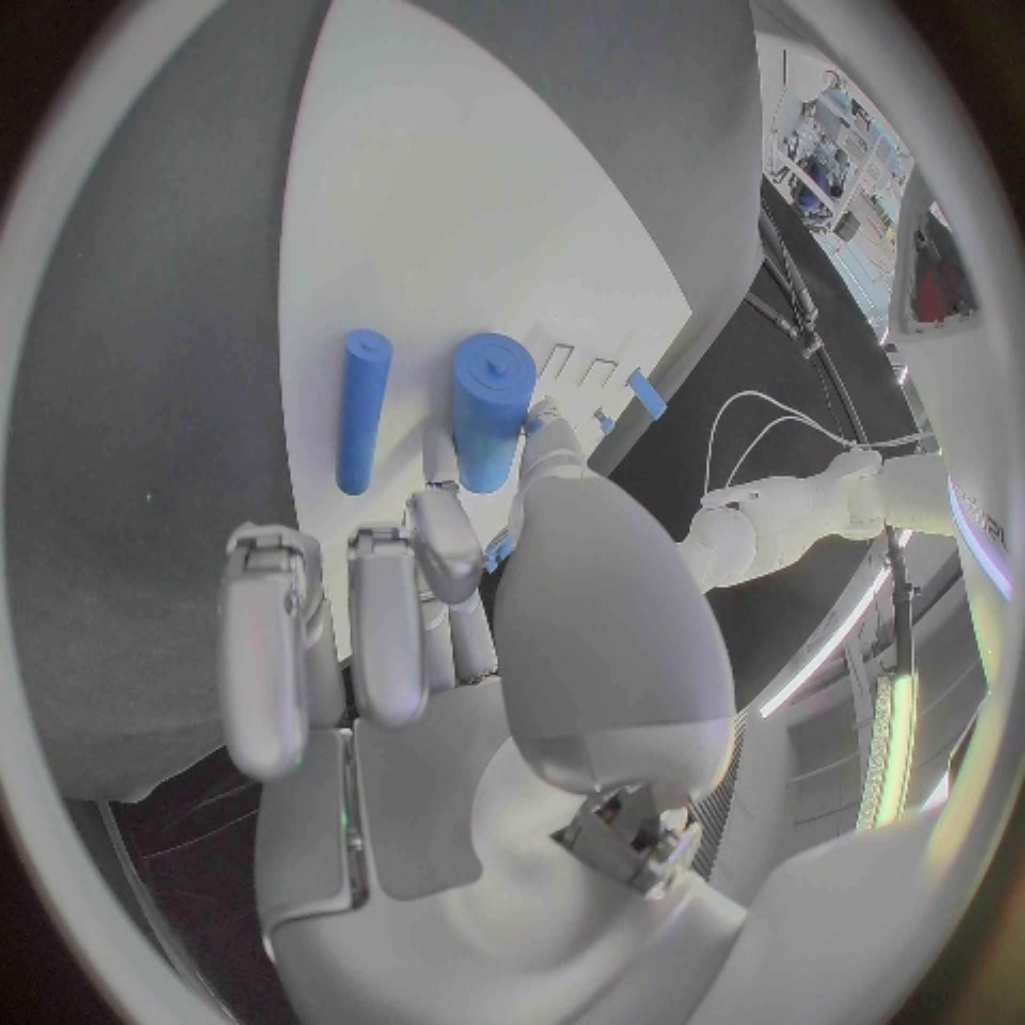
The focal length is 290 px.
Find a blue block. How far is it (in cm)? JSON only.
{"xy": [368, 353], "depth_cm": 7.0}
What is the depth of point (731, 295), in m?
0.362
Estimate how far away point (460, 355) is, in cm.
10.1
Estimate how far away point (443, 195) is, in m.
0.061
